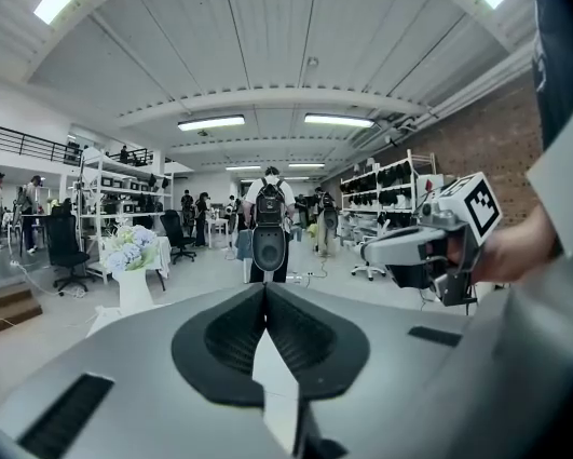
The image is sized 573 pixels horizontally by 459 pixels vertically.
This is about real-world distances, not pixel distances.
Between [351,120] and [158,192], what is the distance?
428.4 centimetres

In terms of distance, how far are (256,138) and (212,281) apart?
357.8 centimetres

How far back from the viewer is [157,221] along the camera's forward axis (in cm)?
308.8

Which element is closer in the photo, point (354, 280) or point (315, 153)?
point (354, 280)

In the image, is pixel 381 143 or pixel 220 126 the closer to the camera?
pixel 220 126

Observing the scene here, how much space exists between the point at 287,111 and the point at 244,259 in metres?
2.763

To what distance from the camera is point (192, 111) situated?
6.908ft

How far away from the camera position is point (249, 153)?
172.40 inches

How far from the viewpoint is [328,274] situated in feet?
8.903

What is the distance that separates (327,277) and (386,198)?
2.009 metres

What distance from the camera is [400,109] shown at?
206.6 centimetres

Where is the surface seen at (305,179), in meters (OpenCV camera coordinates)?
(0.656, -1.602, 5.130)

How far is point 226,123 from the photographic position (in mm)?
2166

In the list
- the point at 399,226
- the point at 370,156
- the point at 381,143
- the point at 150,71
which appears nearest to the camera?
the point at 150,71

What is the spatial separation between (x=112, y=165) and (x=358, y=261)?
491.4cm

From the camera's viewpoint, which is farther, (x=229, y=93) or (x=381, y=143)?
(x=381, y=143)

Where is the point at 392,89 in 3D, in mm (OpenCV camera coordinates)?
(1803, -2137, 1833)

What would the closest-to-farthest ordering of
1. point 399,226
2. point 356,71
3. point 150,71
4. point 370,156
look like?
1. point 150,71
2. point 356,71
3. point 399,226
4. point 370,156

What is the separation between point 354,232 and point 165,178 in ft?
16.259

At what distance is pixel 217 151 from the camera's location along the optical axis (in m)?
4.071

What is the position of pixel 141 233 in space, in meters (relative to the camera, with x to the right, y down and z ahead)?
(-0.352, 0.022, 0.309)

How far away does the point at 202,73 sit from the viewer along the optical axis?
135.7 cm

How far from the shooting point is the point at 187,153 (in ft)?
12.949
